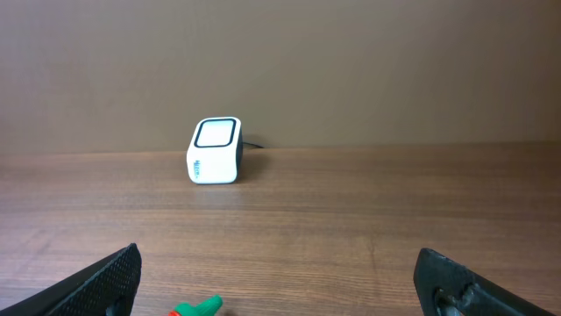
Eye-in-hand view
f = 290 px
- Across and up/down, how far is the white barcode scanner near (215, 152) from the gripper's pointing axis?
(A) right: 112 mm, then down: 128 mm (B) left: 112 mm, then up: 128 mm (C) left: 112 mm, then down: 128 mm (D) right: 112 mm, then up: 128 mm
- C
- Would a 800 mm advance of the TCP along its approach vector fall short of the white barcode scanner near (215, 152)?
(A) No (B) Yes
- A
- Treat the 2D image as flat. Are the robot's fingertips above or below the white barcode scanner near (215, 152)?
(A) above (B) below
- B
